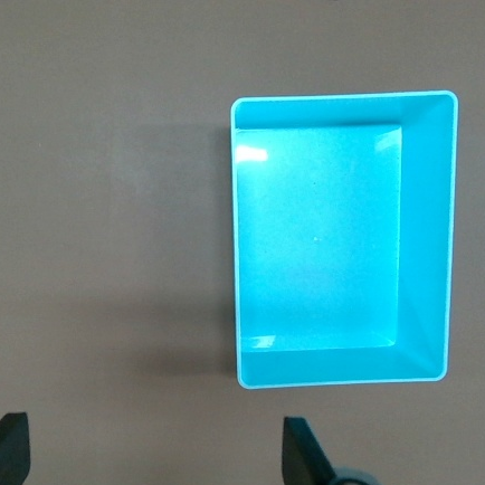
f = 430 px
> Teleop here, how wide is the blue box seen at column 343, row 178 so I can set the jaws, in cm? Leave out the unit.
25.0
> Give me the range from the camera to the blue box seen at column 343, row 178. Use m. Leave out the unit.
0.562
